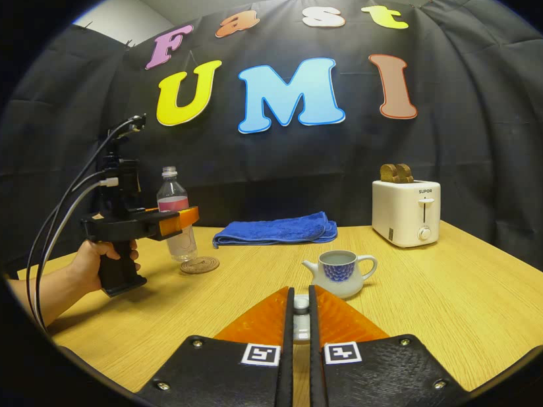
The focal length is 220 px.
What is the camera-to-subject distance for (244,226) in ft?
2.166

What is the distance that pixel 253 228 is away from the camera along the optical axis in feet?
2.090

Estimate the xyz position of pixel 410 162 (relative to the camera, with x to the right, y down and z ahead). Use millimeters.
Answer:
(460, -154, 582)

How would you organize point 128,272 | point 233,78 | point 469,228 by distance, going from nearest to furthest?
1. point 128,272
2. point 469,228
3. point 233,78

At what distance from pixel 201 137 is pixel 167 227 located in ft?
1.753

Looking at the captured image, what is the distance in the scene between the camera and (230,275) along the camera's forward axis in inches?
15.62

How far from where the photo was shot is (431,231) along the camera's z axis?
376 mm

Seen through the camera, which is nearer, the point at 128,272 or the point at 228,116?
the point at 128,272

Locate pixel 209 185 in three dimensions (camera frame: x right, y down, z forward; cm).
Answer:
(-22.7, -7.3, 74.0)

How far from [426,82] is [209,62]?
0.875 meters

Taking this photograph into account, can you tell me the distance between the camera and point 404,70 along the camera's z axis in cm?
51.8

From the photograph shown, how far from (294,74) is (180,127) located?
0.474 m

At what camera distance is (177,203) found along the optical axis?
0.347 meters

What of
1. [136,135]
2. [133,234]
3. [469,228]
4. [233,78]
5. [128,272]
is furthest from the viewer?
[136,135]

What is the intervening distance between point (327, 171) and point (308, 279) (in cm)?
41.0

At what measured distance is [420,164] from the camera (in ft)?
1.885

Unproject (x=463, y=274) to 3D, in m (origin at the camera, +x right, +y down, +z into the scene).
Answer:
(0.329, 0.149, 0.233)

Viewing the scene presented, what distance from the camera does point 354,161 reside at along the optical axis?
618mm

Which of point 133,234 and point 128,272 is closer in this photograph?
point 133,234

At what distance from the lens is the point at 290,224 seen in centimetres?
63.6

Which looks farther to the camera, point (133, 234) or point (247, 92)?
point (247, 92)

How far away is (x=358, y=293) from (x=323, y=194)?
0.427m

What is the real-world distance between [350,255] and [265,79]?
27.06 inches
